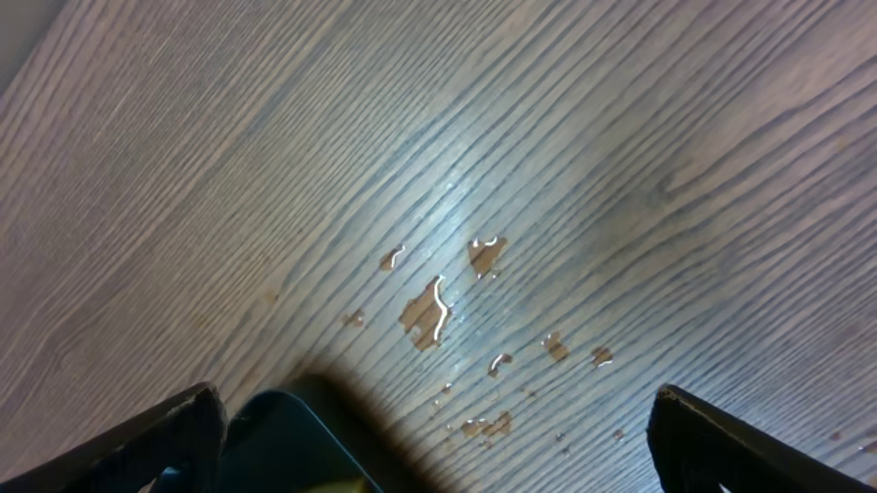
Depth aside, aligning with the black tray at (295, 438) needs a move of 9.5 cm left and 17.4 cm down.
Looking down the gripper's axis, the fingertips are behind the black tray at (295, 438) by 14.6 cm.
